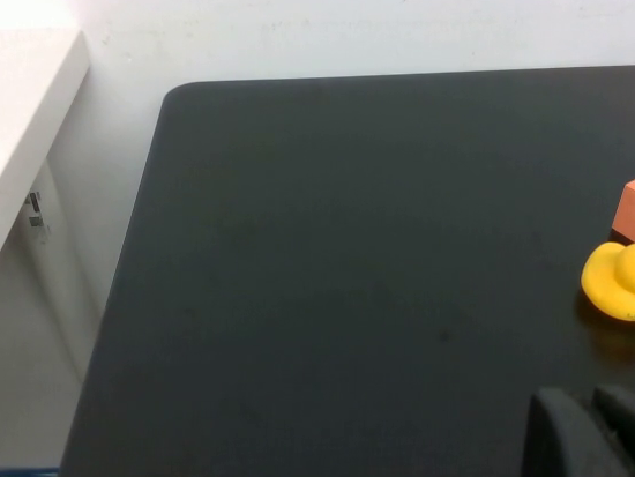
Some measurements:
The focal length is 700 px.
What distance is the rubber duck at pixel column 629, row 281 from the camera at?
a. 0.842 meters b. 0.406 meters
b
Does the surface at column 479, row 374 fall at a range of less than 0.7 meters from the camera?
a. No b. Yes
b
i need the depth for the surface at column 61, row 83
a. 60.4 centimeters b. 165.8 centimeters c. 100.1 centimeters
a
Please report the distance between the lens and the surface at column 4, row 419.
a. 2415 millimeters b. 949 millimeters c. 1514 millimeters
b
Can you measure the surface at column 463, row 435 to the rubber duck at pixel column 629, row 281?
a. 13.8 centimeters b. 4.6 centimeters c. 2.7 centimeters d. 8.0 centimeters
a
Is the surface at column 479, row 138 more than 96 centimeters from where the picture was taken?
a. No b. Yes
a
